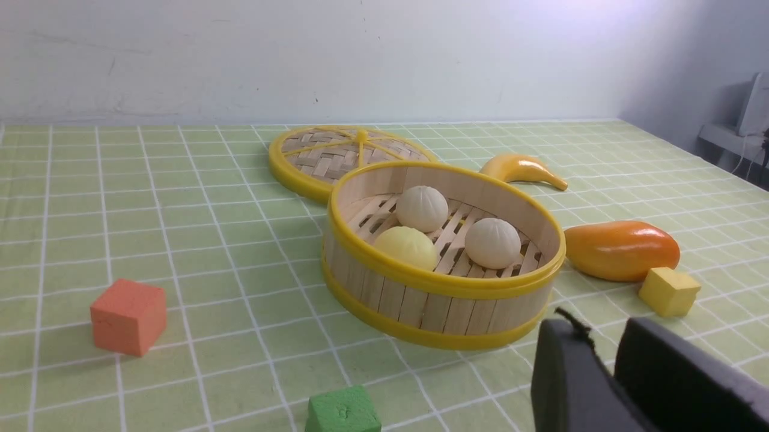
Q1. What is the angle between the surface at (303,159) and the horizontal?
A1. Roughly 13 deg

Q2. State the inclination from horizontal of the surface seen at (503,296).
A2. Roughly 88 deg

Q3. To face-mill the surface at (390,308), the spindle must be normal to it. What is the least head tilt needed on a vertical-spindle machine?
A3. Roughly 89 deg

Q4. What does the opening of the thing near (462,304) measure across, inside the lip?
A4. Roughly 21.1 centimeters

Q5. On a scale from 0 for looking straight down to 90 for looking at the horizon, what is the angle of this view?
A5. Roughly 62 deg

